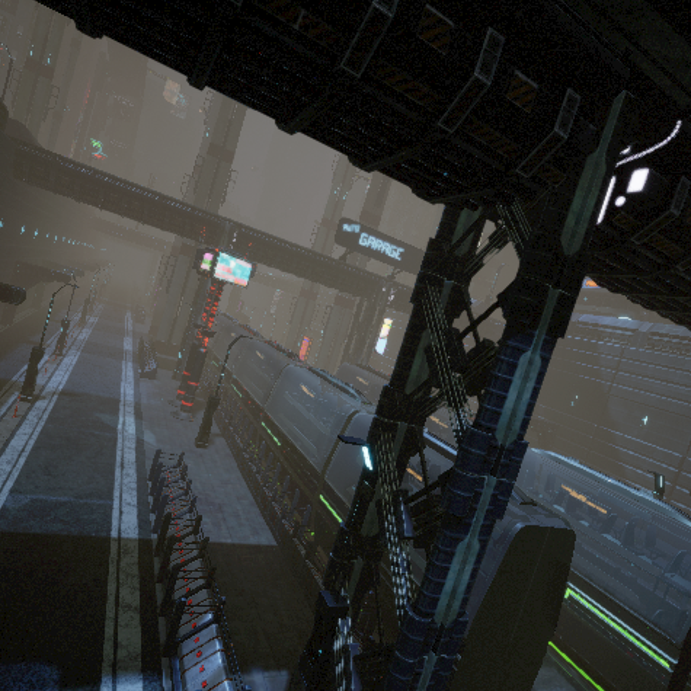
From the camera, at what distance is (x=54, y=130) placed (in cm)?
5932

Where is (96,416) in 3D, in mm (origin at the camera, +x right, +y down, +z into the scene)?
(-11669, 3367, 22009)

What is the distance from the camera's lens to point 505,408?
6.89m

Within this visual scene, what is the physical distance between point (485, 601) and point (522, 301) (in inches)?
261

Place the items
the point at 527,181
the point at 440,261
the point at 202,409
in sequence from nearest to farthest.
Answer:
the point at 527,181, the point at 440,261, the point at 202,409

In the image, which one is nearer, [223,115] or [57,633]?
[57,633]

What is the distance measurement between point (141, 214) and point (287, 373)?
1628 centimetres

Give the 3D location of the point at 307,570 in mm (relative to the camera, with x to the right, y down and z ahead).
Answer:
(-1055, 6419, 13091)

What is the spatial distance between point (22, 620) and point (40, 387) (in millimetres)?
17144

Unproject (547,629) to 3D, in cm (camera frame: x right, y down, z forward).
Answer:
(472, 660, 1058)

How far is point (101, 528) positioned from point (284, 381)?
39.3 ft

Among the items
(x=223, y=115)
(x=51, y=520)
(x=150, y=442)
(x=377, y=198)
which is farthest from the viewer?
(x=377, y=198)

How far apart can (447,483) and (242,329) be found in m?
34.2

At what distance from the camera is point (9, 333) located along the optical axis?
33063 mm

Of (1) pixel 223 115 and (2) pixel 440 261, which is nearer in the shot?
(2) pixel 440 261

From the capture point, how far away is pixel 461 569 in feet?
23.5

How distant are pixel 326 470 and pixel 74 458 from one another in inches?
364

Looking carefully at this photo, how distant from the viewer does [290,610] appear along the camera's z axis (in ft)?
39.7

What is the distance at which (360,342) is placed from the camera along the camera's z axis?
3963cm

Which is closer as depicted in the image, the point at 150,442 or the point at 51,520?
the point at 51,520

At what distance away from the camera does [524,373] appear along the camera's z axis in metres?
6.91

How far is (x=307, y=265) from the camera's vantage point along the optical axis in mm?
36072

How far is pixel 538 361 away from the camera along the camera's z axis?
700 centimetres
